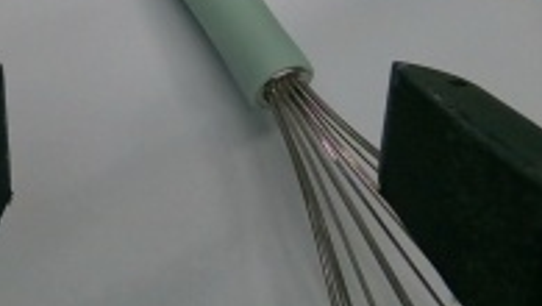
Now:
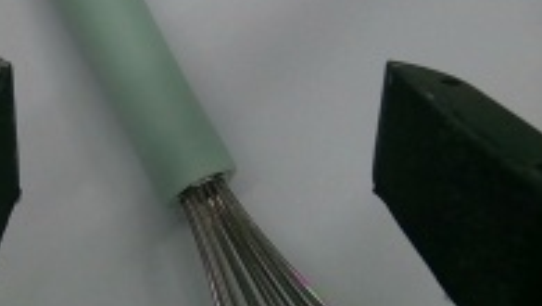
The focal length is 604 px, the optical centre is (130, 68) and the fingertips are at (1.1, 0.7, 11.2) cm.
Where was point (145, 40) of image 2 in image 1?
out of view
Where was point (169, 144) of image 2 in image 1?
[254, 44]
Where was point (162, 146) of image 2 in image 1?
[247, 46]
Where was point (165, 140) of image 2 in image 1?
[250, 41]
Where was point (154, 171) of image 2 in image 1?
[237, 72]
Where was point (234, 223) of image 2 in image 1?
[318, 116]
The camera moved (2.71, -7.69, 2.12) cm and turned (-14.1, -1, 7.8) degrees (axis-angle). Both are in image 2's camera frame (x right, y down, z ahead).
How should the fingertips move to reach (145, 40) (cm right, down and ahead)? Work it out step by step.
Match in image 1: out of view, so can't triangulate
Estimated depth ~ 17.0 cm
Right of the camera = (x - centre x) * depth / focal length = (145 - 130) * 17.0 / 604 = 0.4 cm
Down from the camera = (y - centre y) * depth / focal length = (40 - 68) * 17.0 / 604 = -0.8 cm
Offset = (right, down, depth) - fingertips = (0.4, -0.8, 17.0) - (1.1, 0.7, 11.2) = (-0.7, -1.5, 5.8) cm
Would the fingertips close on that exact spot? no
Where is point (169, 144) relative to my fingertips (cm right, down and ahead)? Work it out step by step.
Match in image 1: (254, 44)
Lens distortion: small
Without the rotation = (254, 44) rotated by (14.1, 1, -7.8) degrees = (256, -128)
Shift in y = -128 - 144 = -272 px
Pixels from centre = -128 - 68 = -196 px
Depth = (focal length * move down - pixels from centre * move ahead) / shift = (604 * (-7.69) - (-196) * 2.12) / (-272) = (-4644.76 - (-415.52)) / (-272) = -4229.24 / (-272) = 15.5 cm
Right of the camera = (x - centre x) * depth / focal length = (169 - 130) * 15.5 / 604 = 1.0 cm
Down from the camera = (y - centre y) * depth / focal length = (144 - 68) * 15.5 / 604 = 2.0 cm
Offset = (right, down, depth) - fingertips = (1.0, 2.0, 15.5) - (1.1, 0.7, 11.2) = (-0.1, 1.3, 4.3) cm
Would the fingertips close on that exact spot? no
